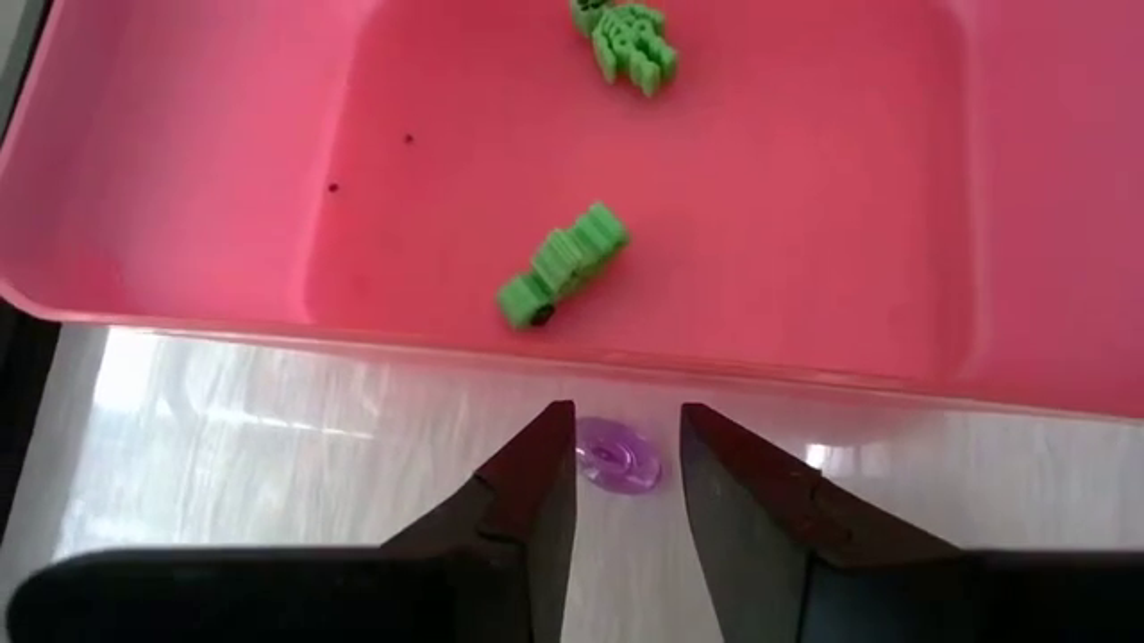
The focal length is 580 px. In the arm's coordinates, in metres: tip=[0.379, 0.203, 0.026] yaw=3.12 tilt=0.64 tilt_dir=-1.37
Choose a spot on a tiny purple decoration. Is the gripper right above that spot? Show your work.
Tiny purple decoration: at (617, 458)
Spot straight below the gripper: (639, 438)
Gap right in the image ~ -0.006 m
Gap up in the image ~ -0.004 m
Image right, in the arm's axes = (cos(yaw), sin(yaw)) = (cos(3.12), sin(3.12)) = (-1.000, 0.022)
Image up, in the arm's axes = (-sin(yaw), cos(yaw)) = (-0.022, -1.000)
Move = gap right * image right + gap up * image up = -0.006 * (-1.000, 0.022) + (-0.004) * (-0.022, -1.000) = (0.006, 0.004) m
Target = tip + move = (0.379, 0.203) + (0.006, 0.004) = (0.385, 0.207) m
Distance to move = sqrt(0.006**2 + 0.004**2) = 0.007 m
Lined up (within 0.02 m)? 0.007 < 0.02, so yes
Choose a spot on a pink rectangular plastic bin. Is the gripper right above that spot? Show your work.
Pink rectangular plastic bin: at (295, 167)
Spot straight below the gripper: (639, 438)
Gap right in the image ~ -0.084 m
Gap up in the image ~ 0.068 m
Image right, in the arm's axes = (cos(yaw), sin(yaw)) = (cos(3.12), sin(3.12)) = (-1.000, 0.022)
Image up, in the arm's axes = (-sin(yaw), cos(yaw)) = (-0.022, -1.000)
Move = gap right * image right + gap up * image up = -0.084 * (-1.000, 0.022) + 0.068 * (-0.022, -1.000) = (0.083, -0.070) m
Target = tip + move = (0.379, 0.203) + (0.083, -0.070) = (0.462, 0.133) m
Distance to move = sqrt(0.083**2 + (-0.070)**2) = 0.109 m
Lined up (within 0.02 m)? 0.109 >= 0.02, so no
